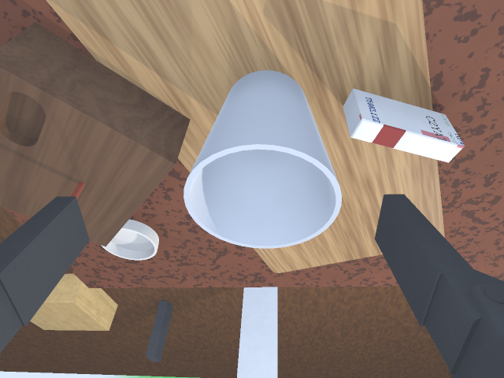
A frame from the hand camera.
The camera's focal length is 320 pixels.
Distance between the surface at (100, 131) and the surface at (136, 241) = 21 cm
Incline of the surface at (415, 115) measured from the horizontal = 90°
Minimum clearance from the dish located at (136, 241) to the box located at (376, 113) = 24 cm
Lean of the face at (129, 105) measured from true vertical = 0°
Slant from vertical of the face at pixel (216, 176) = 8°
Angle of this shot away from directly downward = 47°
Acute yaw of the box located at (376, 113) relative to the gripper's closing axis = 16°
